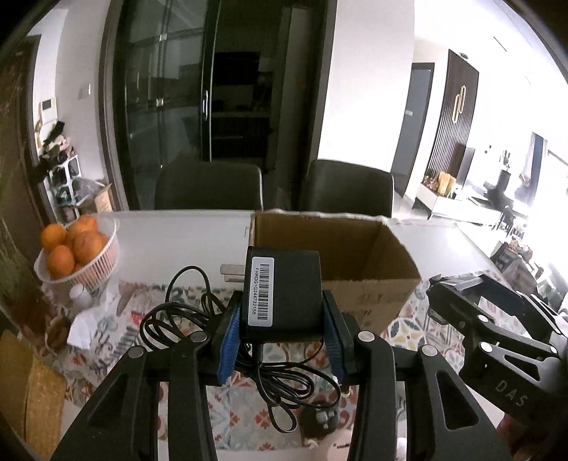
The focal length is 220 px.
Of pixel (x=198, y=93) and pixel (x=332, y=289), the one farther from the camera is pixel (x=198, y=93).
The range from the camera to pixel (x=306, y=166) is one thousand four hundred thirty-four millimetres.
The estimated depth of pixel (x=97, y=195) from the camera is one thousand one hundred fifty-nine millimetres.
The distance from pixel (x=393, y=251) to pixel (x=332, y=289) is one hundred fifty-seven millimetres.
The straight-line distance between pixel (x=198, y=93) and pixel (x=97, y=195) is one thousand thirty millimetres.
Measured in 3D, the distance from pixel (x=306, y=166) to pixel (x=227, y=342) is one thousand four hundred seventy-seven millimetres.
